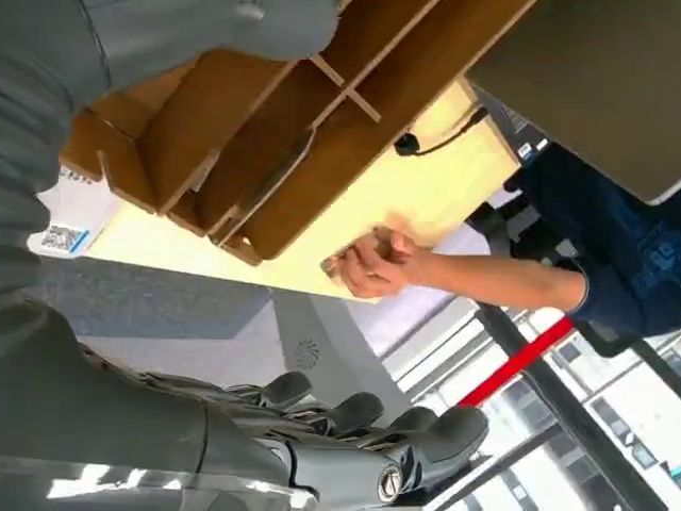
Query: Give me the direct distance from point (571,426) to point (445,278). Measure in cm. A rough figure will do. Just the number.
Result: 287
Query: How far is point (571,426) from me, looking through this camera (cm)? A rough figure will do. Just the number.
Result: 292
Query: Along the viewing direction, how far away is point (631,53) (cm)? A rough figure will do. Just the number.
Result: 27
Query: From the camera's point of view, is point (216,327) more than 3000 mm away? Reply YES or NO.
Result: NO
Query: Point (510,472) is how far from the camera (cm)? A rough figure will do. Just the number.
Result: 340
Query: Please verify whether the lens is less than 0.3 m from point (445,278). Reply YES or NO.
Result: NO
